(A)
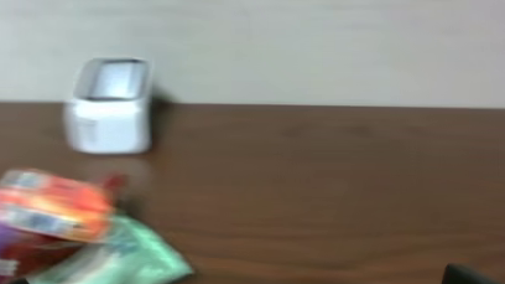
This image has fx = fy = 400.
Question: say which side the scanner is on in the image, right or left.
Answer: left

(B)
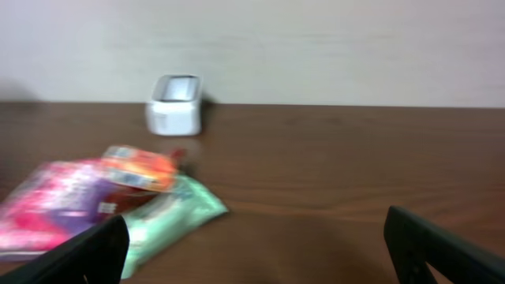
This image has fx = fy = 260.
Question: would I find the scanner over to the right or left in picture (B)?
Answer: left

